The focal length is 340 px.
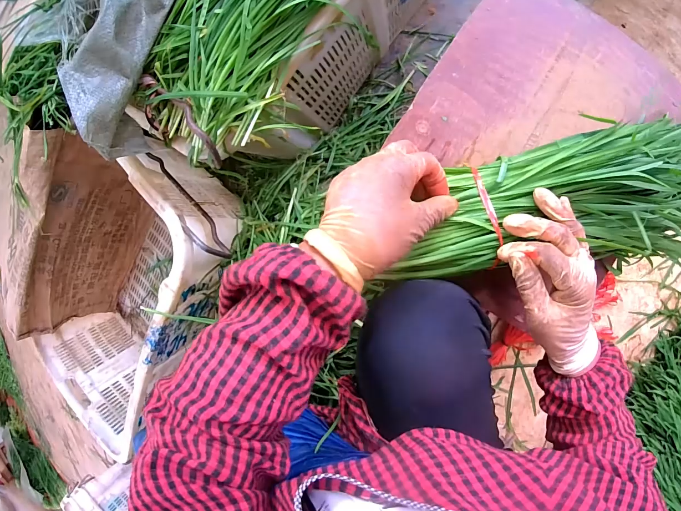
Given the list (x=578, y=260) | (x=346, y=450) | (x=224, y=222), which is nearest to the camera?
(x=578, y=260)

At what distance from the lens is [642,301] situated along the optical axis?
0.550m

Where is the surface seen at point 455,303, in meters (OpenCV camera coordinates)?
(0.098, 0.041, 0.278)

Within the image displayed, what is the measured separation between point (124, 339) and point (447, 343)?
1.063 m

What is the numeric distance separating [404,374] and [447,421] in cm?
6.2

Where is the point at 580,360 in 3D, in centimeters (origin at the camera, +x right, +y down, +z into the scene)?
(21.7, 9.8, 24.6)

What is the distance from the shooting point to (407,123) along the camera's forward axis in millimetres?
384

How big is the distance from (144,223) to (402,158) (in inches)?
35.41

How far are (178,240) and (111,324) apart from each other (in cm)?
76.5

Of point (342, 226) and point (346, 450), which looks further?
point (346, 450)

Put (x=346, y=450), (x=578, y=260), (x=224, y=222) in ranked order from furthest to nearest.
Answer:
(x=224, y=222) > (x=346, y=450) > (x=578, y=260)

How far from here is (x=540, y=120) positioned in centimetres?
33.4

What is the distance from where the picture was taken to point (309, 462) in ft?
1.114

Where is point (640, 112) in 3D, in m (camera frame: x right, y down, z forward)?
(0.373, -0.199, 0.283)

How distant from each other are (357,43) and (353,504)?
616mm

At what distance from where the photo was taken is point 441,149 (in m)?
0.376

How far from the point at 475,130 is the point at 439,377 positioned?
0.922 ft

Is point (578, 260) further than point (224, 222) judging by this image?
No

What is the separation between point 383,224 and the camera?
0.239 metres

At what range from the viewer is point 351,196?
25.6 centimetres

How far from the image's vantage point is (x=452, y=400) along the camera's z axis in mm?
258

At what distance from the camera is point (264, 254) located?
227 millimetres
